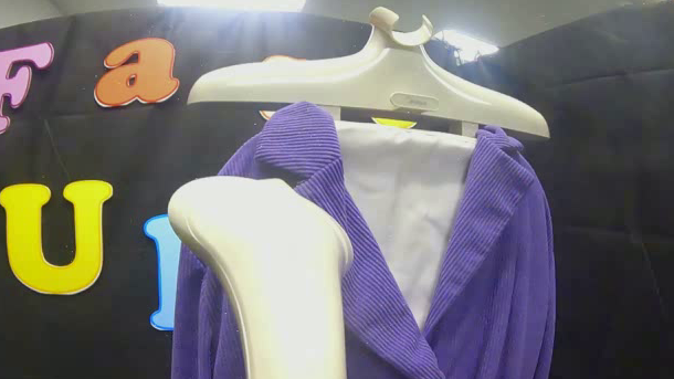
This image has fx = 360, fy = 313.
Between the point at 422,306 and the white garment steamer near 283,323, which is at greater depth?

The point at 422,306.

Verify: the point at 81,213 has smaller depth from the camera than the purple ribbed jacket near 487,301.

No.

Estimate depth: the point at 422,303.

Approximately 0.293 m.

Guess how far the point at 267,330 is from the lens.

Approximately 0.102 m.

Distance of the point at 545,52 from the lens?

Approximately 0.849 m.

Would the point at 267,48 be farther from the viewpoint than the point at 453,365?

Yes.

Estimate the real-world distance between the purple ribbed jacket near 487,301 and the white garment steamer near 283,323.

Approximately 0.259 m.

